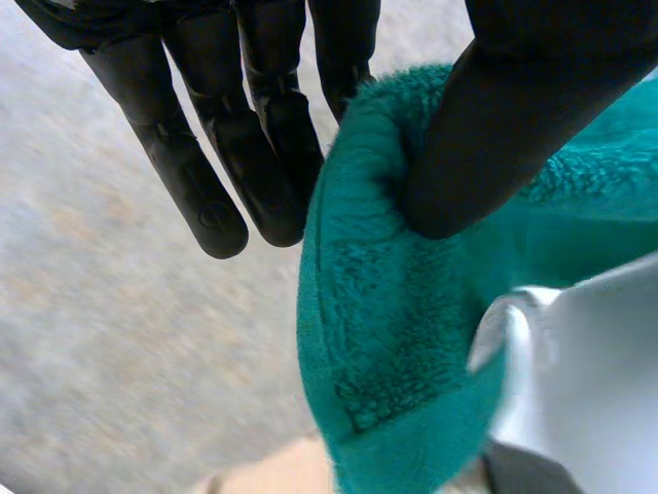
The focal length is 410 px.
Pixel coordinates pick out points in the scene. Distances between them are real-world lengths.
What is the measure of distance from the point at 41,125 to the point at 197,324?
1.025 feet

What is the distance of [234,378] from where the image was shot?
534 mm

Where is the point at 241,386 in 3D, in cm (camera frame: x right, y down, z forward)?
(-11.8, 18.1, 53.5)

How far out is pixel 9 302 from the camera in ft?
1.597

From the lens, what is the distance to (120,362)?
508 mm

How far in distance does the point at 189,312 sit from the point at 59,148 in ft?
0.849

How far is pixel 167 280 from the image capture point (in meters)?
0.518

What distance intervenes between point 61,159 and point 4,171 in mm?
64

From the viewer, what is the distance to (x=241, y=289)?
53.3 cm

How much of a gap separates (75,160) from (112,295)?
0.576 ft

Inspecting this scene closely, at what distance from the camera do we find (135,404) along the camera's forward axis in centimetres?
51.2

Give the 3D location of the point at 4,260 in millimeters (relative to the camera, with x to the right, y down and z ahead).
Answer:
(-395, 13, 485)

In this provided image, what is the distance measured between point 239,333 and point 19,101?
393 mm

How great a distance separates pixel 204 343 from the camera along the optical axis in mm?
526

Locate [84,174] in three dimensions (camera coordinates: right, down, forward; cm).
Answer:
(-30.7, -9.5, 50.1)

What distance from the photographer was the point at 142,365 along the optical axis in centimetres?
51.3

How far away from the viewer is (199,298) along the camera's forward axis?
0.524 m

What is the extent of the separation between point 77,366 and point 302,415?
0.961 ft
